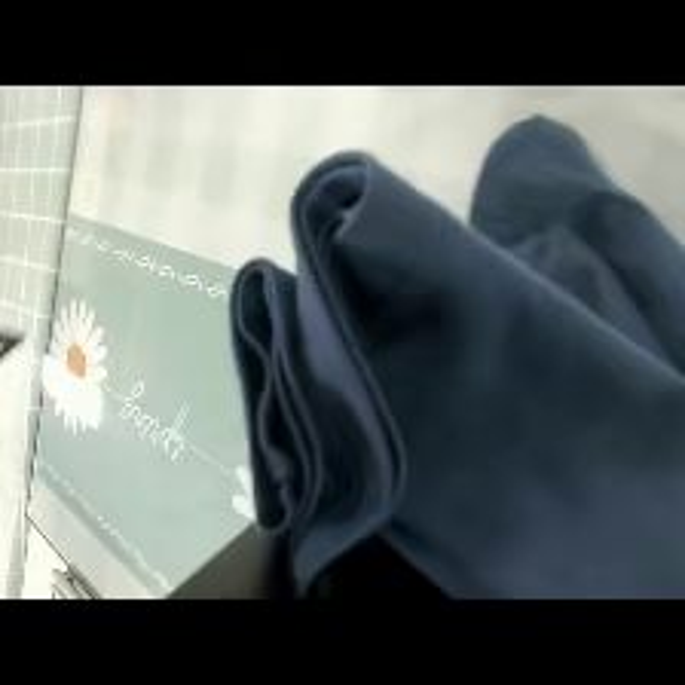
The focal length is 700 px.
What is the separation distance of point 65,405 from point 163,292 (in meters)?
0.212

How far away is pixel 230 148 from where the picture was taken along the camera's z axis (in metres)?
0.483

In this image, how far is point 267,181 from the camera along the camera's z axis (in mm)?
451

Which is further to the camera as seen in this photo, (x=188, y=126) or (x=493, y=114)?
(x=188, y=126)

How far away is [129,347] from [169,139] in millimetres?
171

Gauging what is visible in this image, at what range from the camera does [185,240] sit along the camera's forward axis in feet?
1.722

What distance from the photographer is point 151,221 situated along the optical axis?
562 mm

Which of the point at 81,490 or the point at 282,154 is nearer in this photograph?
the point at 282,154

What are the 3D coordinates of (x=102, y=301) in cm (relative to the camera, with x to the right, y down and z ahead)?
(-17.4, -7.1, 62.7)

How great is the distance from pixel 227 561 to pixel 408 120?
28.7 cm

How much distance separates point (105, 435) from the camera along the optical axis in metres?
0.630

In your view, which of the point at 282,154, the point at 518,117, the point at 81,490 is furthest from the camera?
the point at 81,490

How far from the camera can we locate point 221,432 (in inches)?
19.46

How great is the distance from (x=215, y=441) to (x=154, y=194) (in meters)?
0.209

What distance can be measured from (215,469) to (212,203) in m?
0.189

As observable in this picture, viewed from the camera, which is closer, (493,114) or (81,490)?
(493,114)

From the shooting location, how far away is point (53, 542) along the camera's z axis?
0.725 meters

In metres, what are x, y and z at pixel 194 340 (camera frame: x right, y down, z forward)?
(-0.076, -0.029, 0.518)

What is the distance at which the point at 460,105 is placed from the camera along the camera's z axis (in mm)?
341

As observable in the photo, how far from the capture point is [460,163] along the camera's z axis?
341 mm

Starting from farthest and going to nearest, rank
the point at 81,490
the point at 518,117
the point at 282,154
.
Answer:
the point at 81,490
the point at 282,154
the point at 518,117

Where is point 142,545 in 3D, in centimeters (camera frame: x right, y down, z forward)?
(-13.0, 13.9, 58.7)

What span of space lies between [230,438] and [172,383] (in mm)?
84
